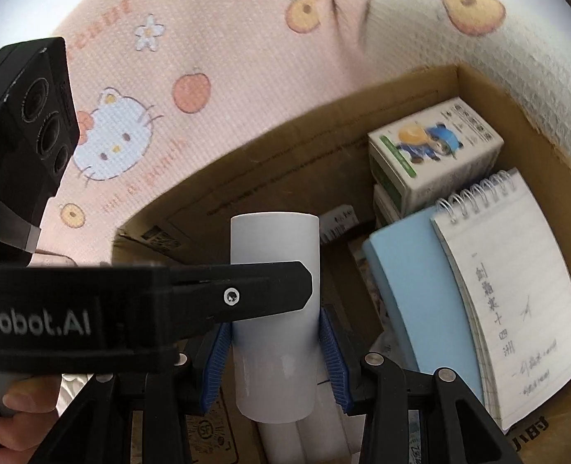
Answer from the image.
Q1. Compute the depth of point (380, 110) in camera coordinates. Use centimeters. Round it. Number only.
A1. 14

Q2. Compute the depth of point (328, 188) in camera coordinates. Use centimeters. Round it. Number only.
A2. 18

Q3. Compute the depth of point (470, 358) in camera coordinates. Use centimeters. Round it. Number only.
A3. 9

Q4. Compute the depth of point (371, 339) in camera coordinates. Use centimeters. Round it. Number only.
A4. 22

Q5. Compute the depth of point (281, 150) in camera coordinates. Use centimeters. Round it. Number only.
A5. 15

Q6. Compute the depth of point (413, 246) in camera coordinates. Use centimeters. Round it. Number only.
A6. 12

